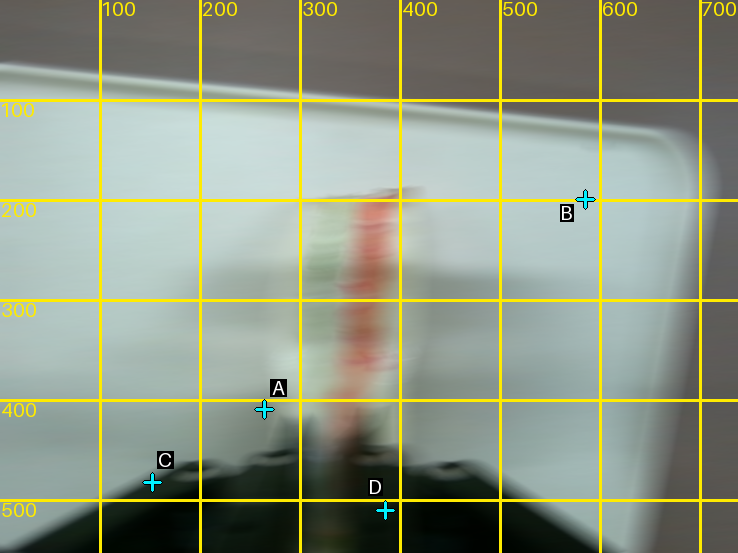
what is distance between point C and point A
130 mm.
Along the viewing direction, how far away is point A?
236 mm.
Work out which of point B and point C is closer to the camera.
Point C.
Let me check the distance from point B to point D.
203 mm.
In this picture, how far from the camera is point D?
90 mm.
